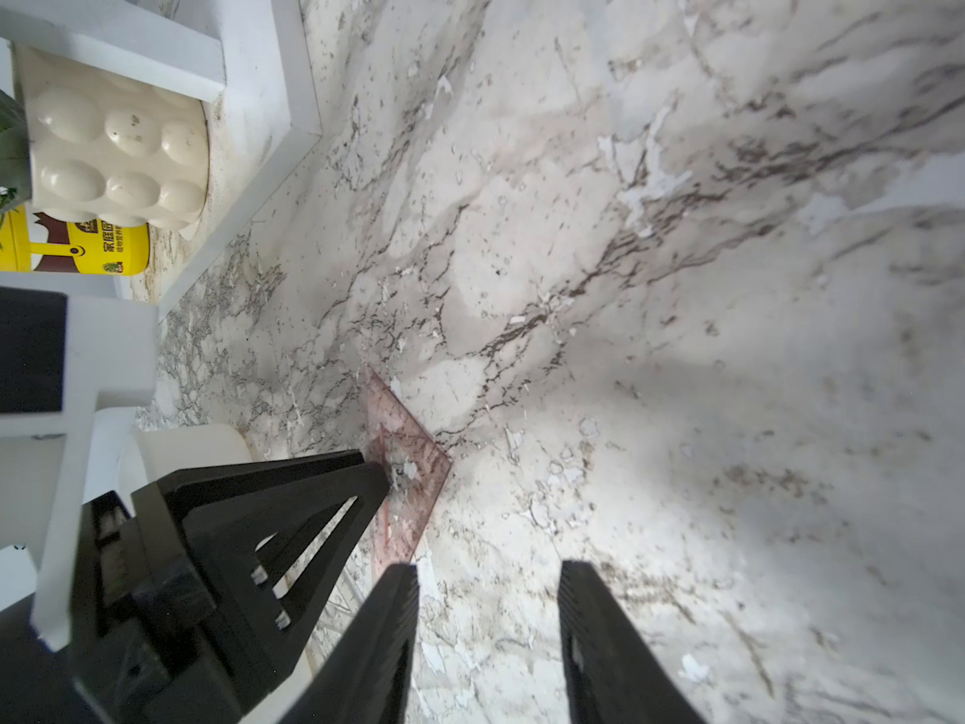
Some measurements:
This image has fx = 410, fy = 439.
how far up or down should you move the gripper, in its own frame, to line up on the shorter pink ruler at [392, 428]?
Shift 2.5 cm down.
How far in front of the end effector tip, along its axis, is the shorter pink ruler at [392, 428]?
Close to 9.5 cm.
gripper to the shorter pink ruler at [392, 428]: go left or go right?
My answer: left.
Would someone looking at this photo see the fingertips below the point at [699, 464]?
Yes.
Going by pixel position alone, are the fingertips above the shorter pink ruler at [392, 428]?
No.
